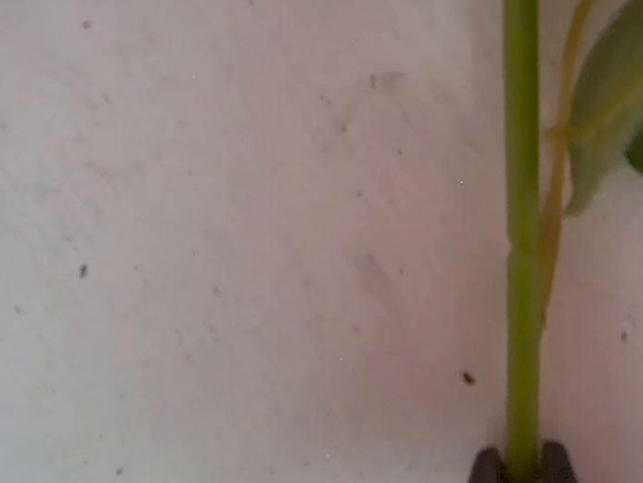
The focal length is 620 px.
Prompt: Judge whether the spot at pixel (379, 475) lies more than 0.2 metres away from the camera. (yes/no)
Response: no

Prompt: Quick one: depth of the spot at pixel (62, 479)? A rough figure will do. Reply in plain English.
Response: About 0.13 metres.

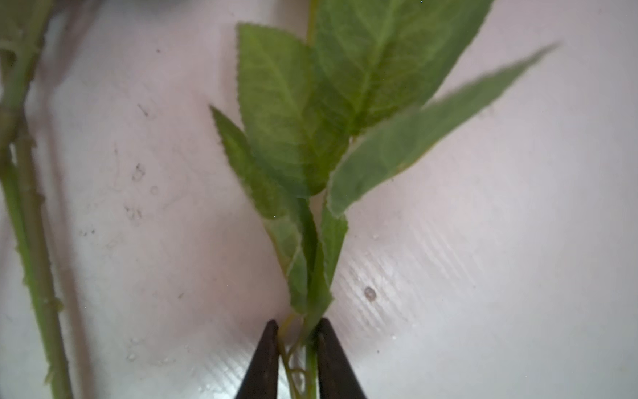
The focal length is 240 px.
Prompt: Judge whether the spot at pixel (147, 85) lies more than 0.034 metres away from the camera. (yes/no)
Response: yes

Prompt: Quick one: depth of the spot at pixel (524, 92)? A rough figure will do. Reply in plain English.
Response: About 0.10 metres.

